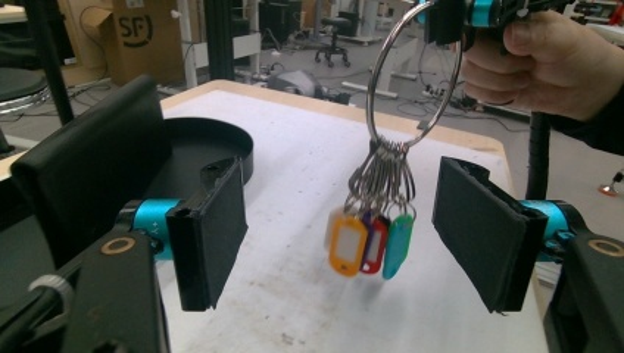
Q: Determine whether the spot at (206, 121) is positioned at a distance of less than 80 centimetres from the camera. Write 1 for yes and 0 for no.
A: 1
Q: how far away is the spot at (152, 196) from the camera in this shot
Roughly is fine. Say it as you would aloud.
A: Thirty-two centimetres.
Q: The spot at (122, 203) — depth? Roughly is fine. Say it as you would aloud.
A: Twenty-eight centimetres.
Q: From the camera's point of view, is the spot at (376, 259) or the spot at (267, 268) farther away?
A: The spot at (267, 268).
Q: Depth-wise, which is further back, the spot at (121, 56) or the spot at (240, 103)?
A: The spot at (121, 56).
